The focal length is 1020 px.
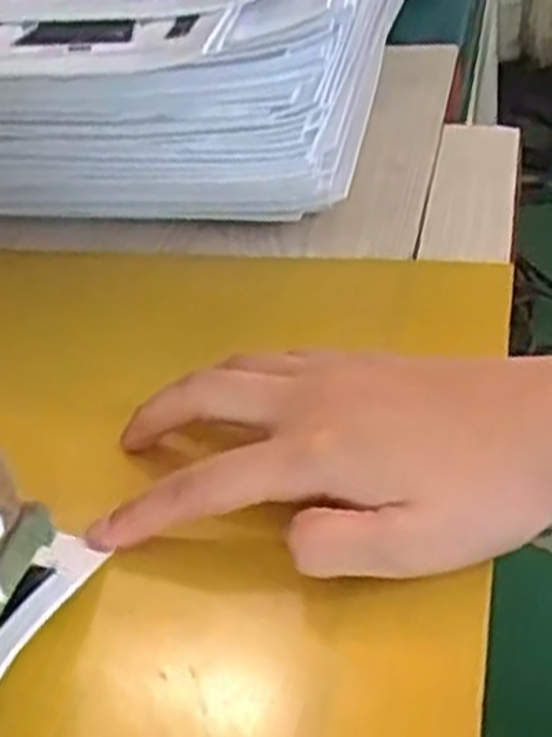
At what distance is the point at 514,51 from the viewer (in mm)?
2283

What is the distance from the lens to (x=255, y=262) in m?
0.48

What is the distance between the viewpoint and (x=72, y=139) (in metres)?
0.46

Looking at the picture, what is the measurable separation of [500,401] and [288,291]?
0.17m

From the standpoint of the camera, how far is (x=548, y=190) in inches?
76.84

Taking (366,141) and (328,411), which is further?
(366,141)

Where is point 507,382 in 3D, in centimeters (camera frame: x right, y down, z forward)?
(7.4, 0.4, 32.9)

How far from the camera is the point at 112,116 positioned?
1.458 feet

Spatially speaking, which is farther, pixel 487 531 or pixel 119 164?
pixel 119 164

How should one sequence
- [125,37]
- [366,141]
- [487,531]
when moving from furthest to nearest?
[366,141] → [125,37] → [487,531]

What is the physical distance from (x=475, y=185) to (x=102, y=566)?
288 mm

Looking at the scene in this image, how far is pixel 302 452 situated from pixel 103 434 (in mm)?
99

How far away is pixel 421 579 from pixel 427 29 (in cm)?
55.7

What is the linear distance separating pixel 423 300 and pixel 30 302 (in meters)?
0.18

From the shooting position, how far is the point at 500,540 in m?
0.31

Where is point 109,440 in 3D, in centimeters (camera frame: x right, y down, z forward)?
(-6.3, 2.7, 38.5)

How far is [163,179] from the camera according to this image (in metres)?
0.47

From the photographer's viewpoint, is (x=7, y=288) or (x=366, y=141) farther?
(x=366, y=141)

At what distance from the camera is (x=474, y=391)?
0.33 m

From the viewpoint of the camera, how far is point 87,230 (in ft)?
1.70

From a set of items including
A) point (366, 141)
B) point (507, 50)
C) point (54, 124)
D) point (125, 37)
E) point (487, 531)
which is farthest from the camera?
point (507, 50)

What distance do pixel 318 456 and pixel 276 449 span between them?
0.01 metres

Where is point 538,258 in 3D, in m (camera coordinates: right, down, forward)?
(0.482, -0.202, 1.874)
